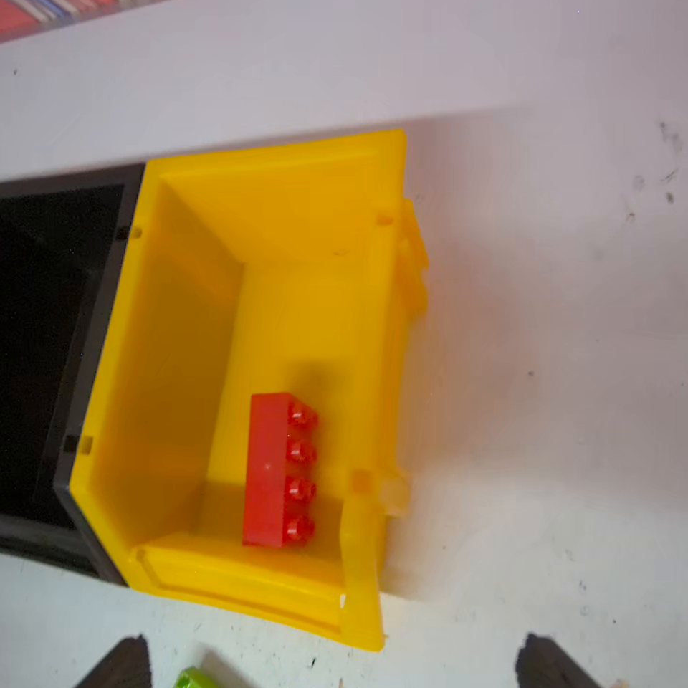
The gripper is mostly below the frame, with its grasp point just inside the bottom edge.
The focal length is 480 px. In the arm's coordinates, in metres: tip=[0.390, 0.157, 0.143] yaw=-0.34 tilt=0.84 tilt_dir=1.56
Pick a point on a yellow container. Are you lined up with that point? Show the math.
Yellow container: at (271, 292)
Spot straight below the gripper: (424, 605)
Gap right in the image: about -0.074 m
Gap up in the image: about 0.152 m
Image right, in the arm's axes = (cos(yaw), sin(yaw)) = (cos(-0.34), sin(-0.34)) = (0.943, -0.333)
Image up, in the arm's axes = (-sin(yaw), cos(yaw)) = (0.333, 0.943)
Move = gap right * image right + gap up * image up = -0.074 * (0.943, -0.333) + 0.152 * (0.333, 0.943) = (-0.019, 0.168) m
Target = tip + move = (0.390, 0.157) + (-0.019, 0.168) = (0.371, 0.325) m
Distance to move = sqrt((-0.019)^2 + 0.168^2) = 0.169 m
Lined up (within 0.02 m)? 0.169 >= 0.02, so no
